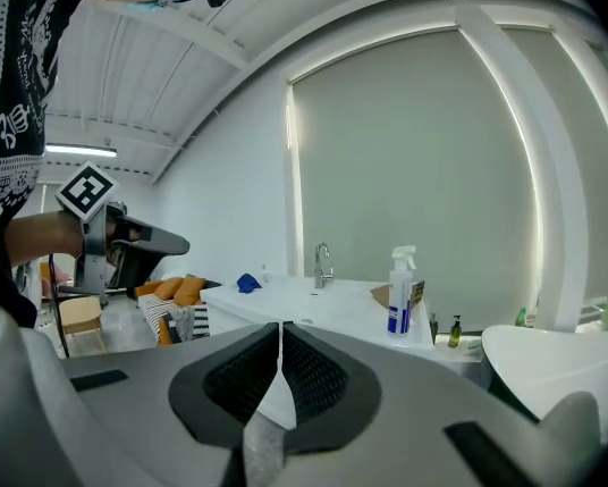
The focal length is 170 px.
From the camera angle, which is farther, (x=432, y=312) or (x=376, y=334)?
(x=432, y=312)

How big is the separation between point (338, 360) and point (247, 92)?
7.263 ft

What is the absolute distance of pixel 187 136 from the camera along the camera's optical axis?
1.969 m

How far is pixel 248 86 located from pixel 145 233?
6.954ft

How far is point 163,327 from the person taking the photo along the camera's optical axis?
875 mm

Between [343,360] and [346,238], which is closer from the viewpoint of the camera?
[343,360]

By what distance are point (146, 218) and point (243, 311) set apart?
4.116 metres

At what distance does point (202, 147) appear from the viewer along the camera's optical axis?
1849 millimetres

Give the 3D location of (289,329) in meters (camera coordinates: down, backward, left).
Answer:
(0.053, -0.098, 0.008)

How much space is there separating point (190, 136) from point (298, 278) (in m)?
2.753

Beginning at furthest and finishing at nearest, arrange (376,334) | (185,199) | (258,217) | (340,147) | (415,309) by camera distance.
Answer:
(185,199), (258,217), (340,147), (415,309), (376,334)

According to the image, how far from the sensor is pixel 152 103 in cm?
129.7

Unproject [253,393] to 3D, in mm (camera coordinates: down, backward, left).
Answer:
(85, -75, 26)

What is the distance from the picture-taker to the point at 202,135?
187.1cm

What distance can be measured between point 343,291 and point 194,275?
6.385ft

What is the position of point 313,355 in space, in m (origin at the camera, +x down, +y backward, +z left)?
(0.058, -0.079, -0.006)

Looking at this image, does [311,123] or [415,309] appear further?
[311,123]

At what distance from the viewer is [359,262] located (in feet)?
3.542

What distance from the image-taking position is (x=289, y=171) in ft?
3.991

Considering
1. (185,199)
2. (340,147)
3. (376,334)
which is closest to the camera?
(376,334)

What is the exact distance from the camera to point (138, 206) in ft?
9.008

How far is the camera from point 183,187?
7.072 ft

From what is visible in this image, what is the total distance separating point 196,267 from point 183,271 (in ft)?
1.501
